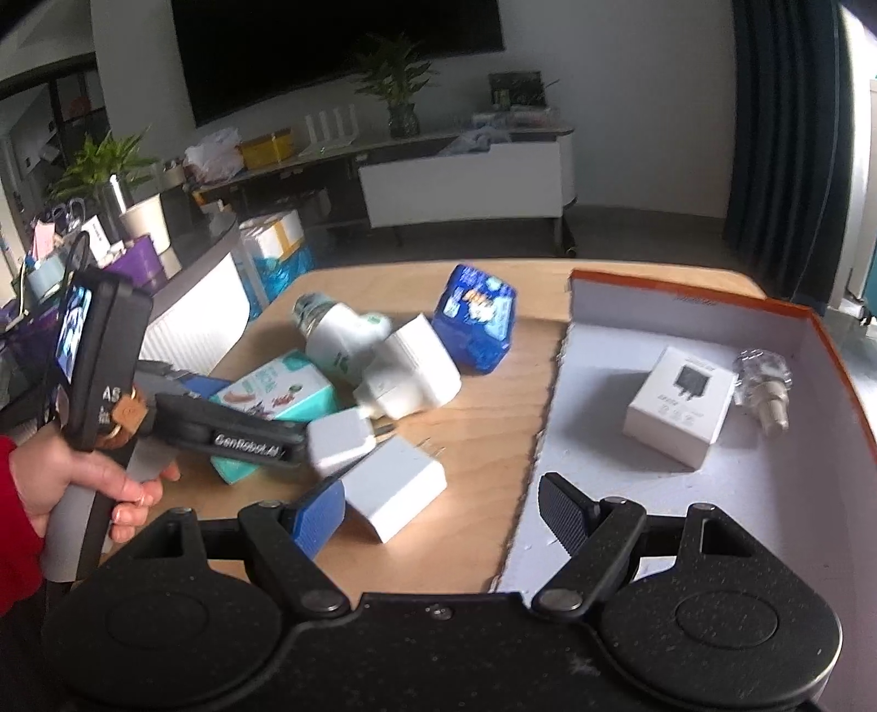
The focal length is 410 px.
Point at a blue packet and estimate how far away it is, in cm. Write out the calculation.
Pixel: (473, 320)
Opposite edges: (438, 303), (510, 336)
Apparent size = √((510 − 438)² + (336 − 303)²) = 79 px
Physical size ≈ 5.6 cm
Distance = focal length × physical size ÷ apparent size = 410 × 5.6 ÷ 79 = 29.1 cm
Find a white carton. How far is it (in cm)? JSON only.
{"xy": [677, 414], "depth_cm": 20.6}
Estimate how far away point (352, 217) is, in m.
1.399
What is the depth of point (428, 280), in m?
0.430
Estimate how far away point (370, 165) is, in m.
1.076
